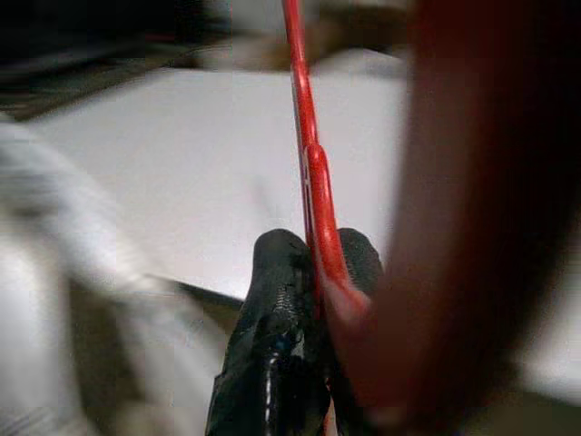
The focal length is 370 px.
Query: please estimate depth for the surface at 538,123
In cm, please. No need to be exact.
Result: 4 centimeters
Query: Give me the depth of the surface at 169,83. In cm, please. No need to be exact.
Result: 84 centimeters
Query: Find the depth of the surface at 547,239. In cm, please. No need to be exact.
Result: 5 centimeters
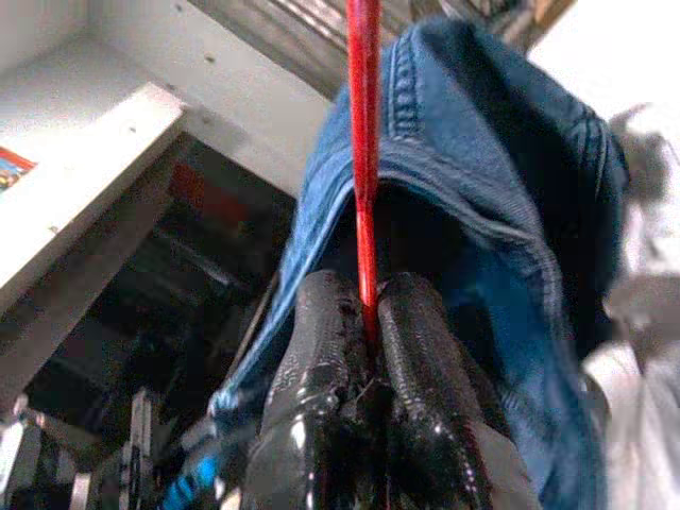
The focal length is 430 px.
Query: please estimate depth for the surface at 449,377
In cm, please. No need to be exact.
Result: 6 centimeters
Query: Give me the depth of the surface at 444,340. In cm, please. No need to be exact.
Result: 7 centimeters
Query: Find the depth of the surface at 431,379. In cm, please. No need to be exact.
Result: 6 centimeters
